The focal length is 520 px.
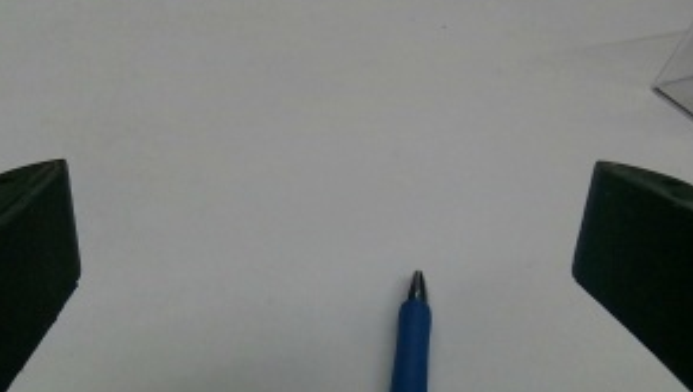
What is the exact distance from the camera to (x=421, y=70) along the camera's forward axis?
0.312m

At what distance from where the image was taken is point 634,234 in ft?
0.297

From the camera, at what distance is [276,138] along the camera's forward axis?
0.837 feet

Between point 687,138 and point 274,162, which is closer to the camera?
point 274,162

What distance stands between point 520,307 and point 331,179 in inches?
3.77

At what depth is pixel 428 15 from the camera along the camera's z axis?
359 mm

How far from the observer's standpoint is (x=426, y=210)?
0.235m

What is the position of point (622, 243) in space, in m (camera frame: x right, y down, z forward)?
(0.047, 0.008, 0.093)

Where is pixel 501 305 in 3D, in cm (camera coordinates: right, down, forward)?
(5.9, 4.2, 20.7)

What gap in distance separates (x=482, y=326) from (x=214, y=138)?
0.483ft

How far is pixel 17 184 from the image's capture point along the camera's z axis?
74mm

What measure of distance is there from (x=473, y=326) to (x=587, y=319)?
0.149ft

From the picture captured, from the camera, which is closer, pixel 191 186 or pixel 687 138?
pixel 191 186

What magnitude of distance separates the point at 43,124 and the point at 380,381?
7.83 inches

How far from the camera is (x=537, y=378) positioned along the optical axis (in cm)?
18.9

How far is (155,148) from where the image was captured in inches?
9.44

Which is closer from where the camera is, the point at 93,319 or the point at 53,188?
the point at 53,188
